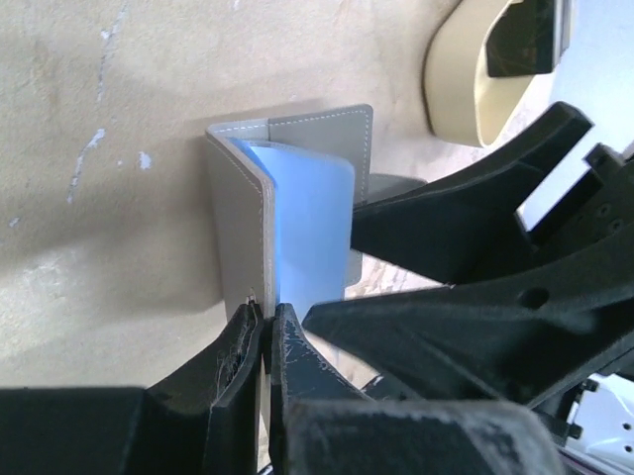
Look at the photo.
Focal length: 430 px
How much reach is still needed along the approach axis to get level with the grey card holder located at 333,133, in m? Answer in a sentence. The forward distance from the fingertips along the gripper's pointing direction to the grey card holder located at 333,133 is 0.090 m.
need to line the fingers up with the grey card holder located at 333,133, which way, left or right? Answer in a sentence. To reach the grey card holder located at 333,133, the hand has to go right.
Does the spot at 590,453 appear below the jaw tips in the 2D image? Yes.
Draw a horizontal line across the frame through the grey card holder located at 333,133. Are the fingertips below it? Yes.
